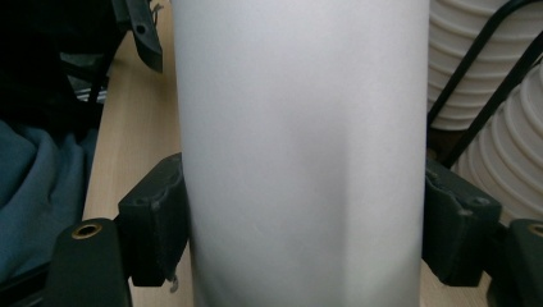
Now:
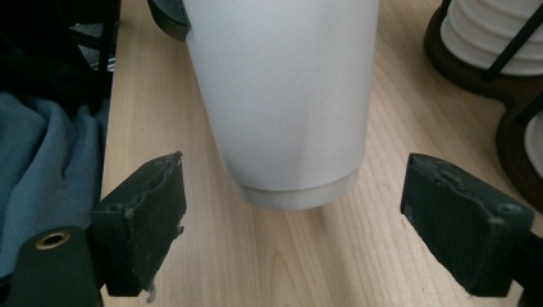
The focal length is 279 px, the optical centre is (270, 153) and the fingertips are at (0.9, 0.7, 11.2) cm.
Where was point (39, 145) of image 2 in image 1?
[28, 169]
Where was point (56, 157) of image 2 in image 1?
[44, 182]
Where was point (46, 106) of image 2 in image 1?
[36, 134]
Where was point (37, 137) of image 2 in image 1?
[27, 162]
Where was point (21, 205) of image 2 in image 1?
[8, 225]
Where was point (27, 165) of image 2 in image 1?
[16, 188]
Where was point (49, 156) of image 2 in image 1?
[37, 180]
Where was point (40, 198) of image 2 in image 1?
[26, 219]
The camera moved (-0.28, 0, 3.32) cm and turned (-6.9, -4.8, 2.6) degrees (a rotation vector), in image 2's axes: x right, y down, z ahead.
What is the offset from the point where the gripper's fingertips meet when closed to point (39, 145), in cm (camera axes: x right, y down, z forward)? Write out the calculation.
In image 1: (28, 169)
Lens distortion: small
With the camera's turn undone = (28, 169) rotated by (6.9, 4.8, -2.6) degrees = (67, 145)
Disparity in x = 67 - 39 = 28 px
Pixels from centre = 67 - 270 = -203 px
Depth = (focal length * move right - pixels from centre * move ahead) / disparity = (279 * (-0.28) - (-203) * 3.32) / 28 = (-78.12 - (-673.96)) / 28 = 595.84 / 28 = 21.3 cm
Right of the camera ~ -17.9 cm
Down from the camera ~ -0.6 cm
From the fingertips = (right, down, depth) - fingertips = (-17.9, -0.6, 21.3) - (0.9, 0.7, 11.2) = (-18.8, -1.3, 10.1) cm
Is that point where the fingertips would close? no
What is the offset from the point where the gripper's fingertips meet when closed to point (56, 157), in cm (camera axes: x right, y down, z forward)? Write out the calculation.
In image 1: (44, 182)
Lens distortion: small
With the camera's turn undone = (44, 182) rotated by (6.9, 4.8, -2.6) degrees = (82, 157)
Disparity in x = 82 - 56 = 26 px
Pixels from centre = 82 - 270 = -188 px
Depth = (focal length * move right - pixels from centre * move ahead) / disparity = (279 * (-0.28) - (-188) * 3.32) / 26 = (-78.12 - (-624.16)) / 26 = 546.04 / 26 = 21.0 cm
Right of the camera ~ -16.3 cm
Down from the camera ~ 0.4 cm
From the fingertips = (right, down, depth) - fingertips = (-16.3, 0.4, 21.0) - (0.9, 0.7, 11.2) = (-17.2, -0.3, 9.8) cm
Is that point where the fingertips would close? no
